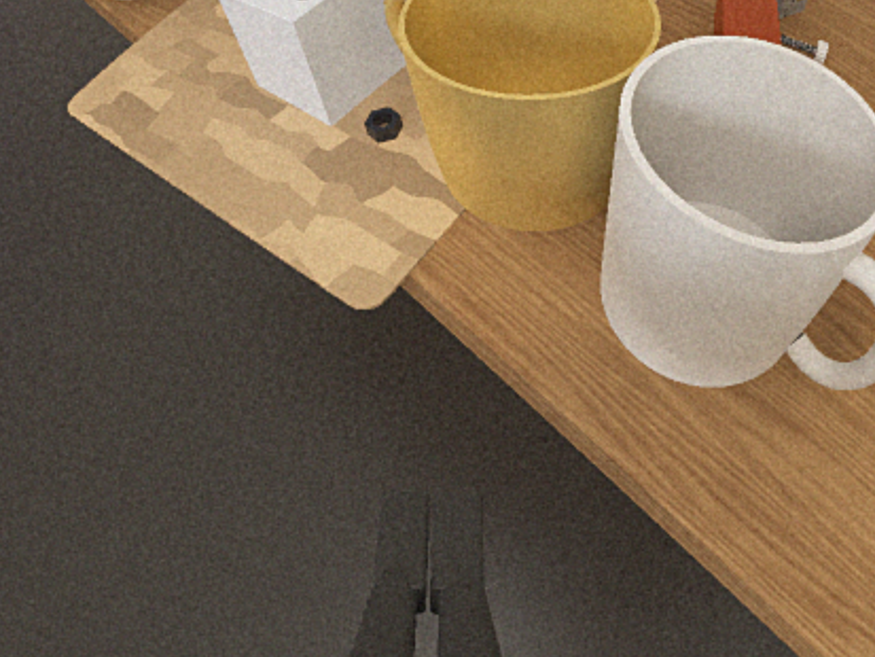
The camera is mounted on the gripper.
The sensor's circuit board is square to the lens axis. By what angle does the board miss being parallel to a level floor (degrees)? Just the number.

28

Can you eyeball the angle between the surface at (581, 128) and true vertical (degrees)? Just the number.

1

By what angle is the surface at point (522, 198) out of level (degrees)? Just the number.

85

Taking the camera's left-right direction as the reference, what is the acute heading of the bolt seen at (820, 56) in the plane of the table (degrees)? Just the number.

28

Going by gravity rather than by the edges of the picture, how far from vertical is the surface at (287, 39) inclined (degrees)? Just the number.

1

